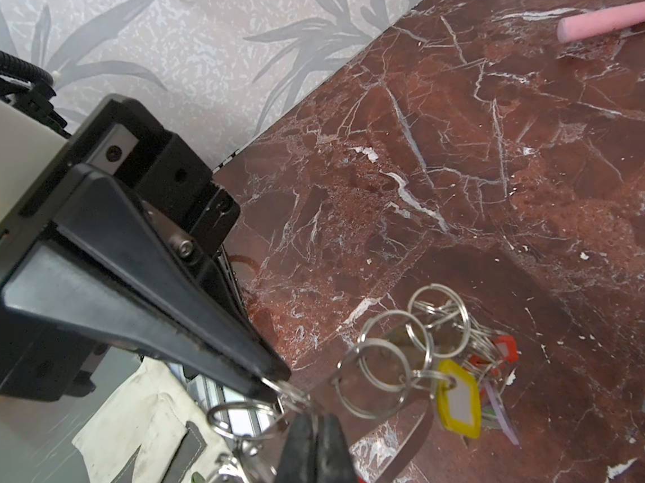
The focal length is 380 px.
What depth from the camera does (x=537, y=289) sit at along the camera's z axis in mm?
325

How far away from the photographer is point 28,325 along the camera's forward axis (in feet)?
0.390

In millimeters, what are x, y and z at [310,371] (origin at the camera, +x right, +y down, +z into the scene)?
(-12, 118, 382)

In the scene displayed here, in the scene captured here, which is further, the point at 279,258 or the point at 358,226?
the point at 279,258

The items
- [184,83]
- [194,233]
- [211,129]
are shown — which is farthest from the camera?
[211,129]

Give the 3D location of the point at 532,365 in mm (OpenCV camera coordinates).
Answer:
(158, 87, 300)

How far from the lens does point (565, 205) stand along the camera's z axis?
35.0 cm

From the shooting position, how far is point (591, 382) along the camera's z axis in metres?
0.279

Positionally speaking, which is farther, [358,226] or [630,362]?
[358,226]

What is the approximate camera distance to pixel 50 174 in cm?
12.7

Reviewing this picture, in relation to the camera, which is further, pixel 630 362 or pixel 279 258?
pixel 279 258

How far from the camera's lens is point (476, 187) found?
401 millimetres

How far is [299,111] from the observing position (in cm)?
64.2

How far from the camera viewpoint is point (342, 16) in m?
0.689

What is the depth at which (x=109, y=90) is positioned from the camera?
60.7 cm

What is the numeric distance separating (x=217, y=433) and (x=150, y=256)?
1.065 ft

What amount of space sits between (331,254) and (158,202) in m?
0.304

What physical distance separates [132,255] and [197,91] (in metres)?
0.635

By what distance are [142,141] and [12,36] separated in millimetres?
583

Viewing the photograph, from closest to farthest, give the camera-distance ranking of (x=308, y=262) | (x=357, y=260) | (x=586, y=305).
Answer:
(x=586, y=305) → (x=357, y=260) → (x=308, y=262)

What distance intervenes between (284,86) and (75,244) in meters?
0.672

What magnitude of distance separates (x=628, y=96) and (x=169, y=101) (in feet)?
2.117

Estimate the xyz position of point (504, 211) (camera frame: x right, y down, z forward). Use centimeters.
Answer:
(17.6, -2.8, 37.4)
